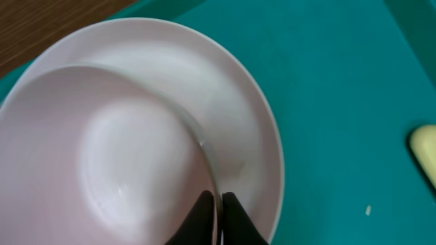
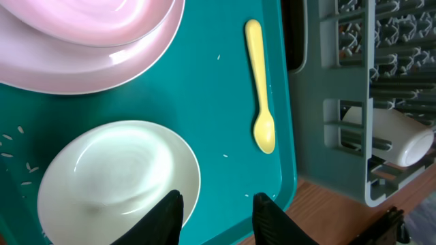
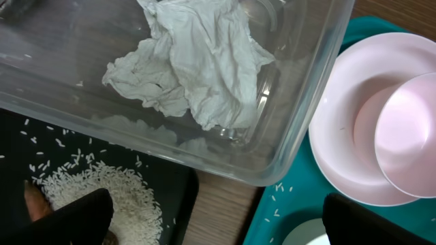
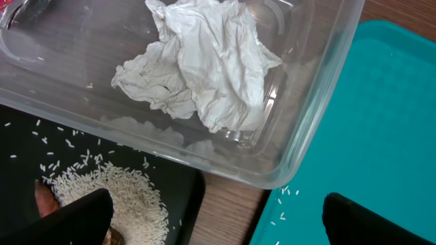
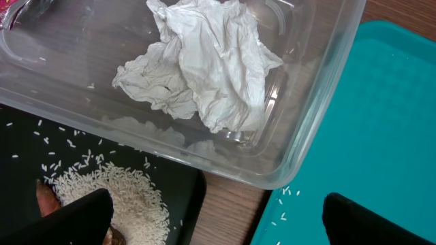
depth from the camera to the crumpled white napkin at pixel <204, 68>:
0.211 metres
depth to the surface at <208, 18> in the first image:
0.159 metres
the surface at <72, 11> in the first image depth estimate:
0.176 metres
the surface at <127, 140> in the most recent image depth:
0.231 metres
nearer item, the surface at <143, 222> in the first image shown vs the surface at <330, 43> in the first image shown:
The surface at <143, 222> in the first image shown
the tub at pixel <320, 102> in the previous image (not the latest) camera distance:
0.144 metres
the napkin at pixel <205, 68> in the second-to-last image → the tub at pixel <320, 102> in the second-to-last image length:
0.110 metres
